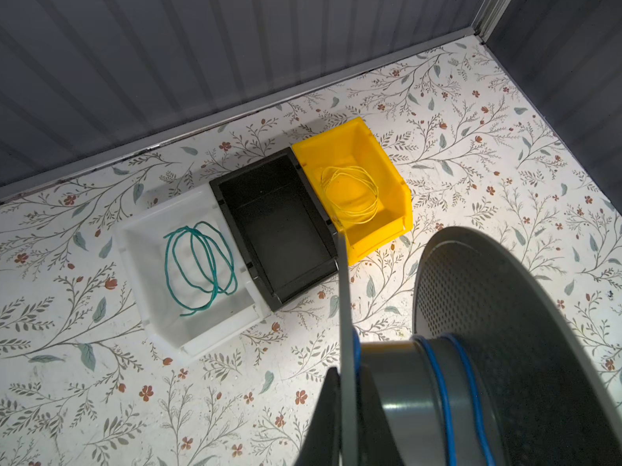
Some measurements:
Q1. If the camera were level and pointing due north, would the white bin at column 185, row 337 be toward the west or east?
A1. west

Q2. Turned upside down by a half turn, would the image show the white bin at column 185, row 337 in its left half?
A2. no

